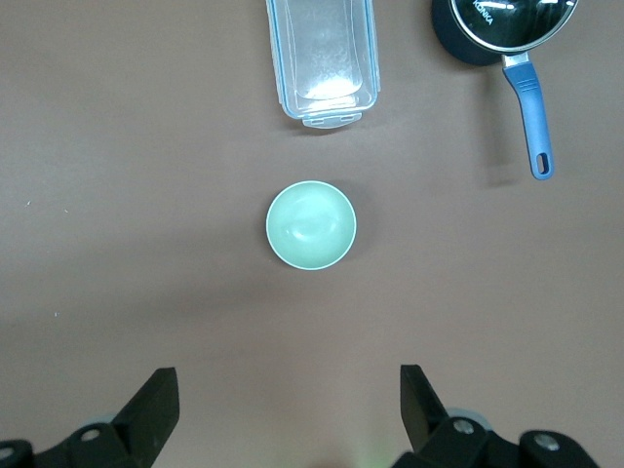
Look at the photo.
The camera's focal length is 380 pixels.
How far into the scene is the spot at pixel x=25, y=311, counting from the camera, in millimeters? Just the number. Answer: 625
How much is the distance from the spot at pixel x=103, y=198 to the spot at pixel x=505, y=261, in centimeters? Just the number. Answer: 66.3
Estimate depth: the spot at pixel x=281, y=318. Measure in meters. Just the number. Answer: 0.637
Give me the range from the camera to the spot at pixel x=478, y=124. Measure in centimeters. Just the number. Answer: 58.8
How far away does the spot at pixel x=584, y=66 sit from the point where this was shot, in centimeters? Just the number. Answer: 57.5
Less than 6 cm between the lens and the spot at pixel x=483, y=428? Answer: No.
